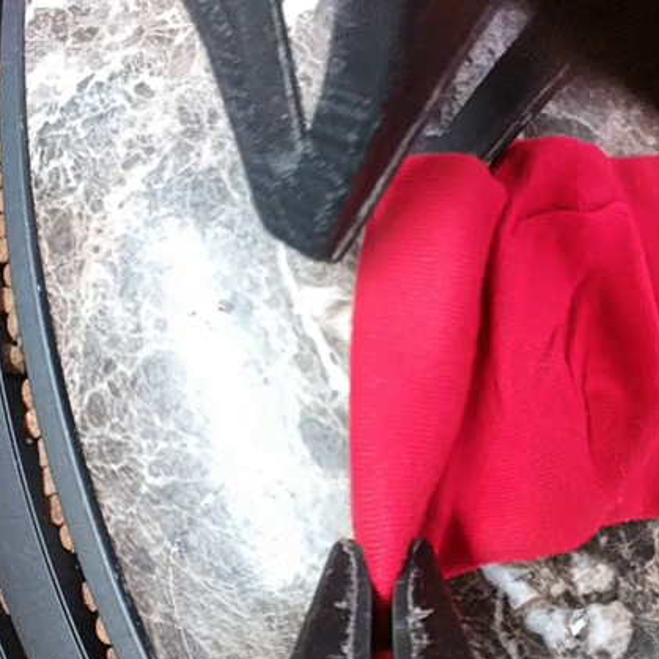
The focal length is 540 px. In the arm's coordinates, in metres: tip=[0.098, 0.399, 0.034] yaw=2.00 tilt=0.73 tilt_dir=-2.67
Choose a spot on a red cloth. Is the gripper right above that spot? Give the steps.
Red cloth: at (600, 345)
Spot straight below the gripper: (384, 543)
Offset right in the image ~ 0.043 m
Offset up in the image ~ 0.038 m
Image right, in the arm's axes = (cos(yaw), sin(yaw)) = (cos(2.00), sin(2.00)) = (-0.416, 0.909)
Image up, in the arm's axes = (-sin(yaw), cos(yaw)) = (-0.909, -0.416)
Move = offset right * image right + offset up * image up = 0.043 * (-0.416, 0.909) + 0.038 * (-0.909, -0.416) = (-0.052, 0.023) m
Target = tip + move = (0.098, 0.399) + (-0.052, 0.023) = (0.046, 0.422) m
Distance to move = sqrt((-0.052)**2 + 0.023**2) = 0.057 m
Lined up (within 0.02 m)? 0.057 >= 0.02, so no
